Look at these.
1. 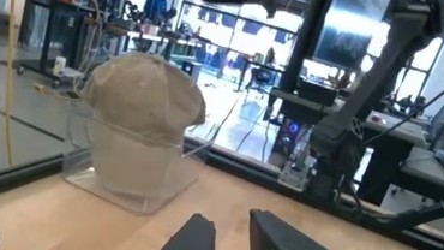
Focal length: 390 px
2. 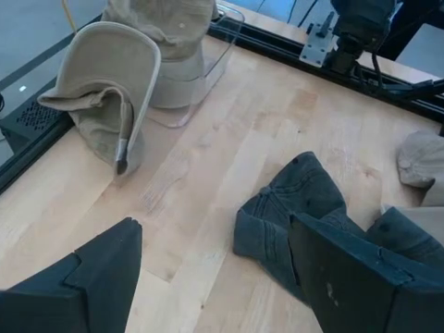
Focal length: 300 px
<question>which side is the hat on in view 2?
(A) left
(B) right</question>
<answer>(A) left</answer>
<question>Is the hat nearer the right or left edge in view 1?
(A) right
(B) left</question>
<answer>(B) left</answer>
